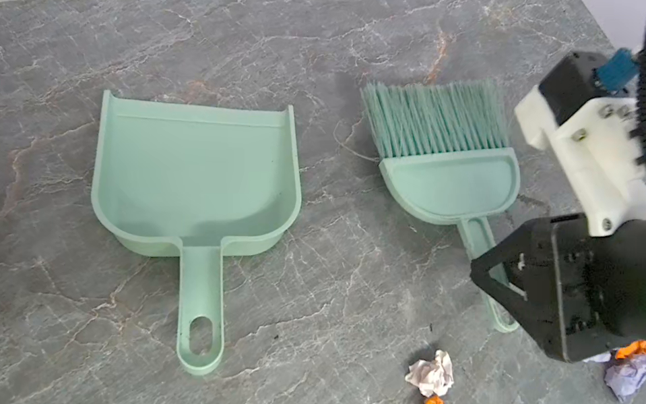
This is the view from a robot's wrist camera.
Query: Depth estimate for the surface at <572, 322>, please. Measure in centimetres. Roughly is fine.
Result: 23 centimeters
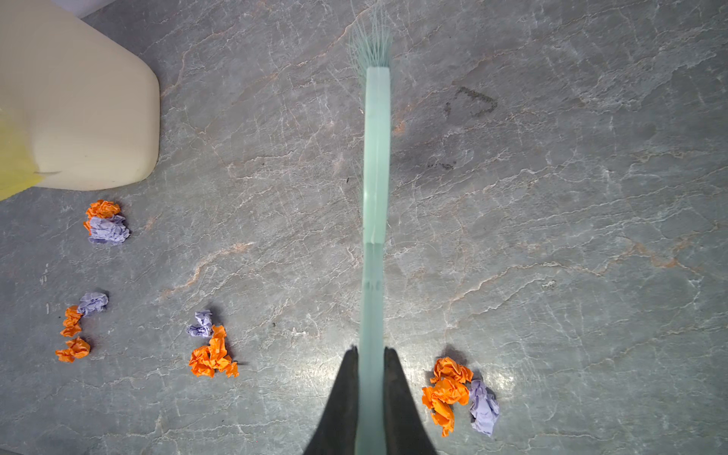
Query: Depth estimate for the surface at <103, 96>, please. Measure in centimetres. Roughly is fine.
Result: 31 centimeters
